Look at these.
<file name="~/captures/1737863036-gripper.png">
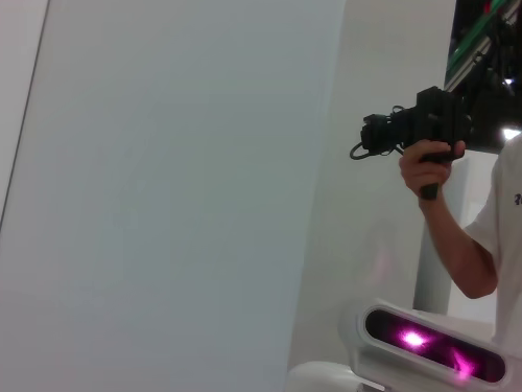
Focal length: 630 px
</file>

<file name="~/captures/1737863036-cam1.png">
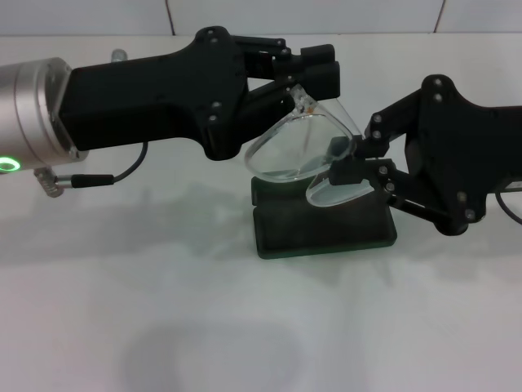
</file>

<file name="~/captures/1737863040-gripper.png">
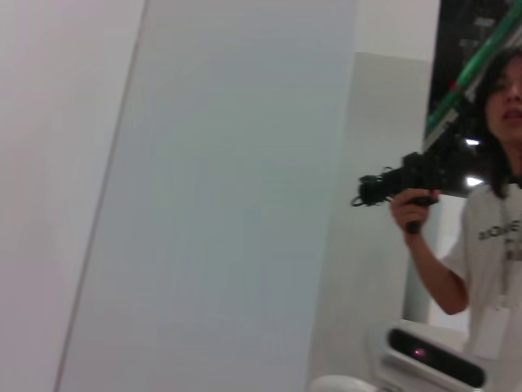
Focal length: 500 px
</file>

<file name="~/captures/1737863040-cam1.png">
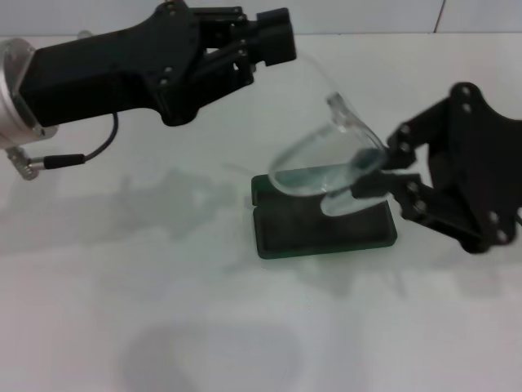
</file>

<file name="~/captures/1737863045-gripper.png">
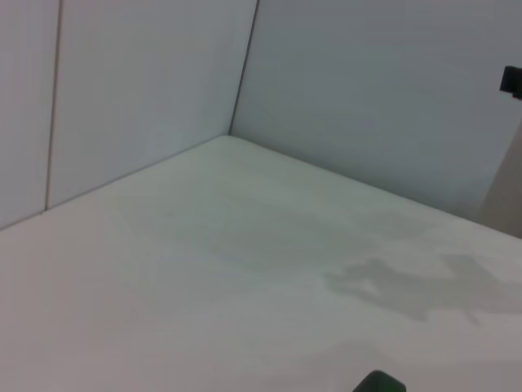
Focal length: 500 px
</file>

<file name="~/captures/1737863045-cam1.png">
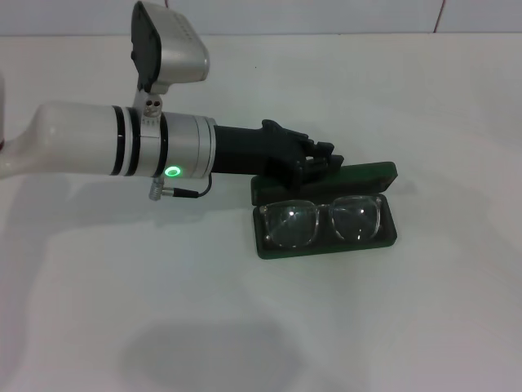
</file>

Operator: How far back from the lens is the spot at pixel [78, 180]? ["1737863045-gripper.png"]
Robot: approximately 45.5 centimeters
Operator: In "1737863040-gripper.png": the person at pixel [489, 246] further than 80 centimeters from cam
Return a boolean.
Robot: true
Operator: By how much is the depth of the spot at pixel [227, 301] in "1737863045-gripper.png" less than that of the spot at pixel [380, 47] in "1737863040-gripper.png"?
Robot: 160.5 centimeters
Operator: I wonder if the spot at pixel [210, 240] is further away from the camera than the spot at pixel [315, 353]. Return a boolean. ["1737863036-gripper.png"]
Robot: false
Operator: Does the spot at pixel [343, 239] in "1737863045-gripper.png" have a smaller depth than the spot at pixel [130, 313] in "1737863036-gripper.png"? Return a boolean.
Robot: true
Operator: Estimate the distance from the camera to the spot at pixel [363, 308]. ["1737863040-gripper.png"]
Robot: approximately 179.9 centimeters
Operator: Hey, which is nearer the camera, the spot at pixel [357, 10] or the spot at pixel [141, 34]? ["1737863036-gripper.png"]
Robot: the spot at pixel [141, 34]
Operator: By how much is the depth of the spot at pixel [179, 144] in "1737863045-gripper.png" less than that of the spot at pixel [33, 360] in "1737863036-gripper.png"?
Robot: 12.8 centimeters
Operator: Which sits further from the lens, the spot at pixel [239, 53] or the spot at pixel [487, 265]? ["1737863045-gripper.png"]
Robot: the spot at pixel [239, 53]
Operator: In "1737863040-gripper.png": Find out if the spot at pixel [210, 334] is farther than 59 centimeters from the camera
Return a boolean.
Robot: true
